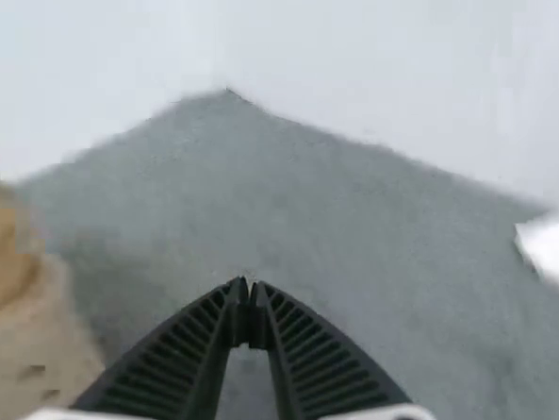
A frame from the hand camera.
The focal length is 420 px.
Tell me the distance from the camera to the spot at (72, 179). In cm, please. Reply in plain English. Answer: Somewhere near 46.3 centimetres.
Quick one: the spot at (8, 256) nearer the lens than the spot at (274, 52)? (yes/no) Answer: Yes
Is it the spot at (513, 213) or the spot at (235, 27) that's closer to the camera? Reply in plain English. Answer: It's the spot at (513, 213).
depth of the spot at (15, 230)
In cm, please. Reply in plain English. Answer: Close to 14.8 centimetres.
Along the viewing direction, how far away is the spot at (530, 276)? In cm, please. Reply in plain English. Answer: About 32.6 centimetres.
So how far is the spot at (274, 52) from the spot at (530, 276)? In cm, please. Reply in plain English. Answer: Around 35.7 centimetres, point to point.
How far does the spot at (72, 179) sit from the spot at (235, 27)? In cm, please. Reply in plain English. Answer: They're about 26.3 centimetres apart.
